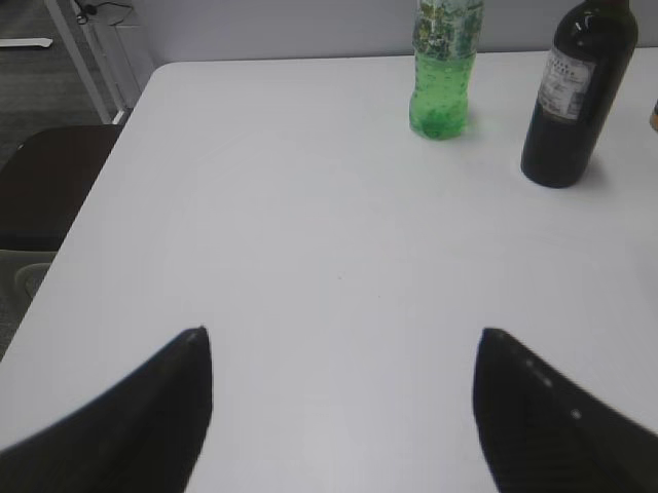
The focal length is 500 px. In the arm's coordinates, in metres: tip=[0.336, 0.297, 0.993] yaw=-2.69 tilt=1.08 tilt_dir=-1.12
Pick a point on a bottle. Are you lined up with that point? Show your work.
Bottle: pixel (594, 41)
Where the gripper would land if lowered vertically: below the image
Error right in the image ≈ 0.191 m
Error up in the image ≈ 0.304 m
Image right, in the arm's axes = (cos(yaw), sin(yaw)) = (cos(-2.69), sin(-2.69)) = (-0.900, -0.436)
Image up, in the arm's axes = (-sin(yaw), cos(yaw)) = (0.436, -0.900)
Move = error right * image right + error up * image up = 0.191 * (-0.900, -0.436) + 0.304 * (0.436, -0.900) = (-0.039, -0.357) m
Target = tip + move = (0.336, 0.297) + (-0.039, -0.357) = (0.297, -0.060) m
Distance to move = sqrt((-0.039)^2 + (-0.357)^2) = 0.359 m
Lined up (within 0.02 m)? 0.359 >= 0.02, so no
